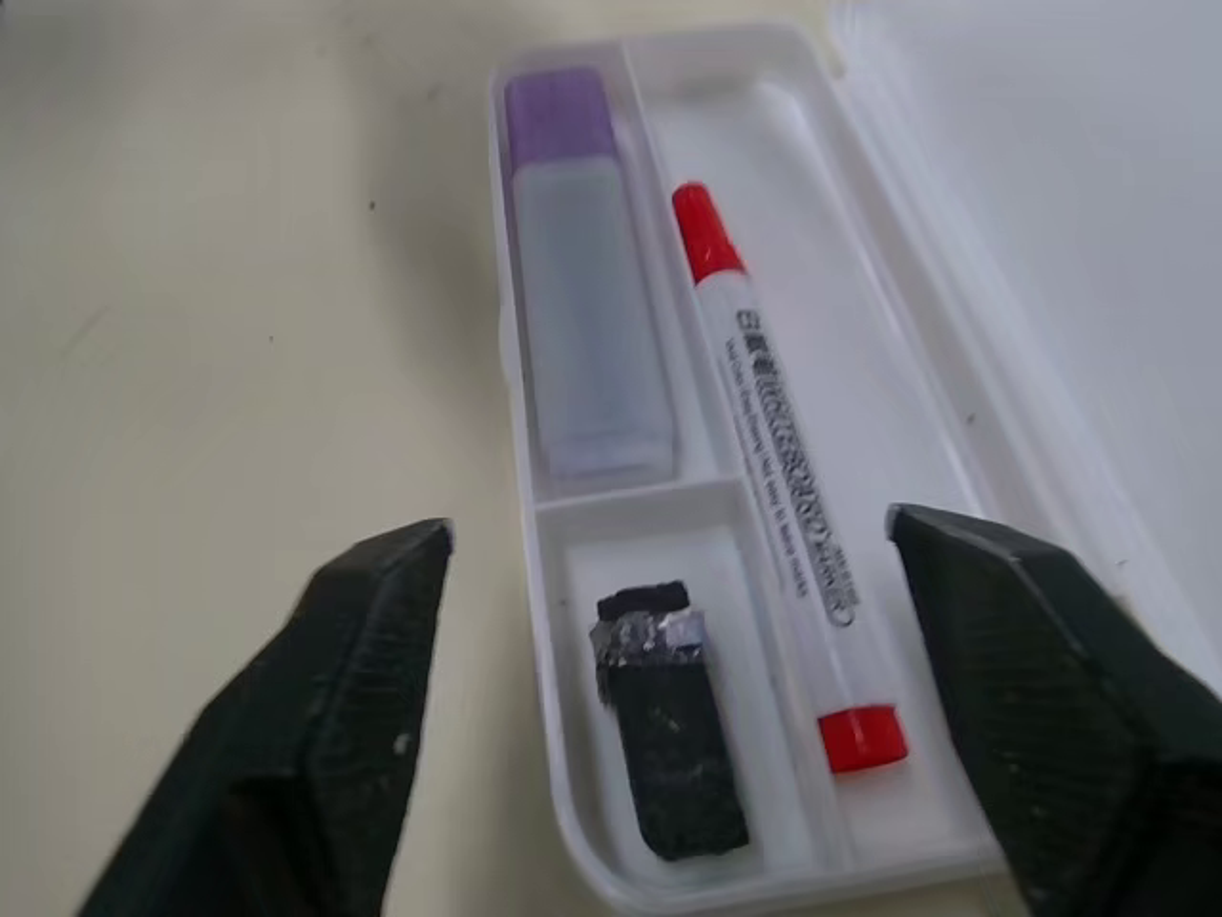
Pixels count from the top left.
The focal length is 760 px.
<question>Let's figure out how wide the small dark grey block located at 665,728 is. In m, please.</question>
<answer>0.017</answer>
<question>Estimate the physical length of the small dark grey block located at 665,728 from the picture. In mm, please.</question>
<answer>43</answer>
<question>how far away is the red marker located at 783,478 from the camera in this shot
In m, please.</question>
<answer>0.140</answer>
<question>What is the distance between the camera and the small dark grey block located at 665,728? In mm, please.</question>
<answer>121</answer>
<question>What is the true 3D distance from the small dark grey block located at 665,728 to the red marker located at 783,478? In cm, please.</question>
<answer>5.0</answer>
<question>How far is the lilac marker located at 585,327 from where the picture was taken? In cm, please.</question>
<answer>15.4</answer>
